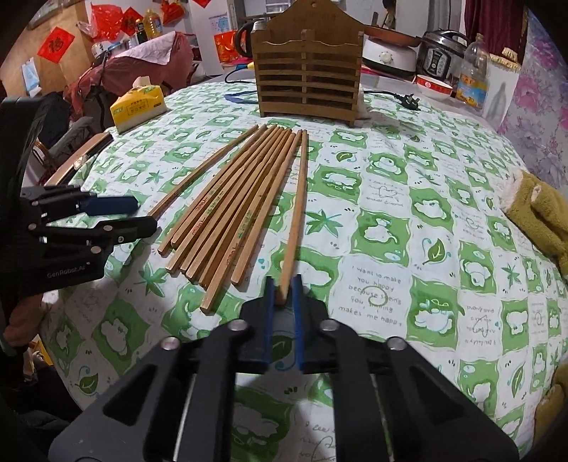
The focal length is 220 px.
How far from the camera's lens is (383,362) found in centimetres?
5.7

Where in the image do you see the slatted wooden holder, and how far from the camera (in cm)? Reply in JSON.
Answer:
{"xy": [307, 78], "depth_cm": 23.8}

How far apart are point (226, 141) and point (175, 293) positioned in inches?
7.51

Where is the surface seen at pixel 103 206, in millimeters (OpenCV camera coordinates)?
(-162, -19, 146)

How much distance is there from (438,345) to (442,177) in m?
0.179

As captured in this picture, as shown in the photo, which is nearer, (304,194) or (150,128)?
(304,194)

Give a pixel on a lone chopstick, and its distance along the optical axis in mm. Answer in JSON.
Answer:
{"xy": [296, 210], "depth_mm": 164}

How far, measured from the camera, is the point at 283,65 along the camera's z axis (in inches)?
9.13

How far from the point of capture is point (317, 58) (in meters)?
0.212

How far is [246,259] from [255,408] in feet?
0.294

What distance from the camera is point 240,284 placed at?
12.9cm

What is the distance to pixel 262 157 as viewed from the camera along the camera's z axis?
0.213 m

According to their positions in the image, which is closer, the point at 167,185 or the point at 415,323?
the point at 415,323

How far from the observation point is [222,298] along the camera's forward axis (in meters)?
0.123

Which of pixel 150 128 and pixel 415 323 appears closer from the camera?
pixel 415 323

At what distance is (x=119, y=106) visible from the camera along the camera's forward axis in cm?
29.2

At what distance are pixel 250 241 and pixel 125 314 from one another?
104 mm

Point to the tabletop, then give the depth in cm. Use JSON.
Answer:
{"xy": [443, 220], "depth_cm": 15.1}

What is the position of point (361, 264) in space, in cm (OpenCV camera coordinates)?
(4.9, 2.4, 13.2)

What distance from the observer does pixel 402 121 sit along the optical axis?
0.932 ft
